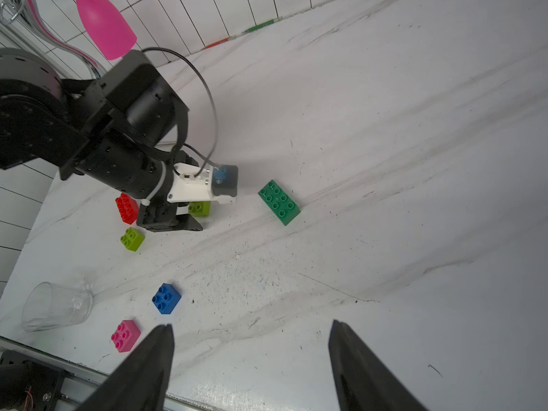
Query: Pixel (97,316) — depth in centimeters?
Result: 38.7 centimeters
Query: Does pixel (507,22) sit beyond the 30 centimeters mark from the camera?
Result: yes
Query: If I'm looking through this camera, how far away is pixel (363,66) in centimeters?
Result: 42.0 centimeters
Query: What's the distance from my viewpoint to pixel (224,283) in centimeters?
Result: 34.5 centimeters
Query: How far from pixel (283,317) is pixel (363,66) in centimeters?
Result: 40.7 centimeters
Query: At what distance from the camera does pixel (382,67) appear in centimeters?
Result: 40.8 centimeters
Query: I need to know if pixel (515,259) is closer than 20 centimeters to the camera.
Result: no
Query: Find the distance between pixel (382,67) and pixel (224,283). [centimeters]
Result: 41.9 centimeters
